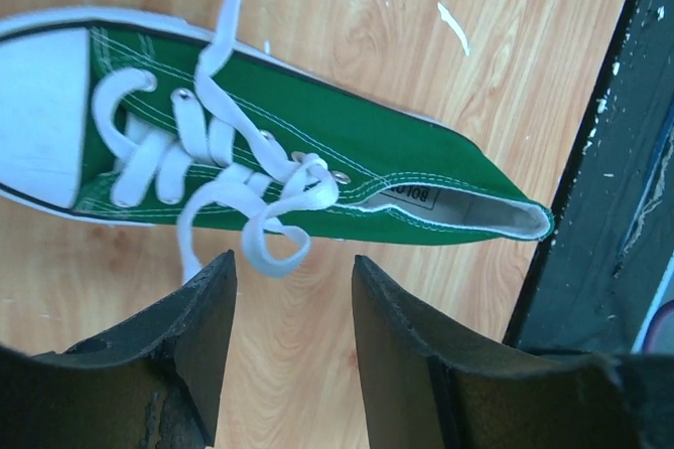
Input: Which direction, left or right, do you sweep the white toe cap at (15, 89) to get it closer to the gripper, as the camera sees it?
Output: right
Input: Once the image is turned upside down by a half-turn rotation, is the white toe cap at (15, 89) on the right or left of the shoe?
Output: right
